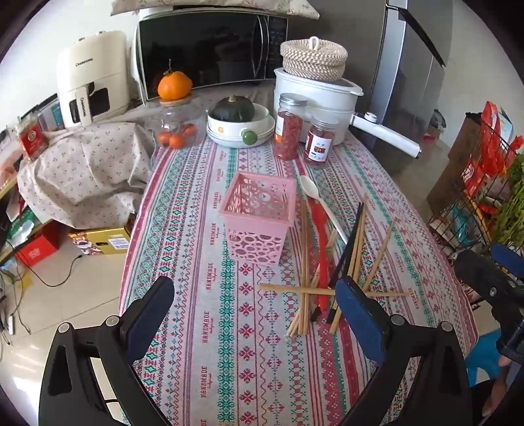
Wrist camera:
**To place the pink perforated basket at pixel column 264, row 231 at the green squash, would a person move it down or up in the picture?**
up

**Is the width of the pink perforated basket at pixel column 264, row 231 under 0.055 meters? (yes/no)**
No

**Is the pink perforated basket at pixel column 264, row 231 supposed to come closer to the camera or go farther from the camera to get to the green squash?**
farther

